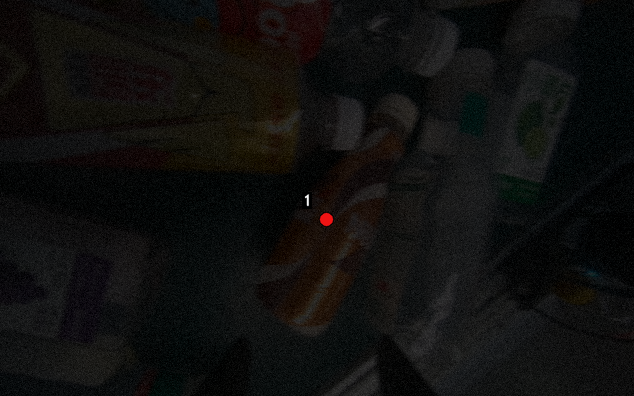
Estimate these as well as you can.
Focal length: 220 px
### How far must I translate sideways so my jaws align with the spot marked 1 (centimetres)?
Right by 0.8 cm.

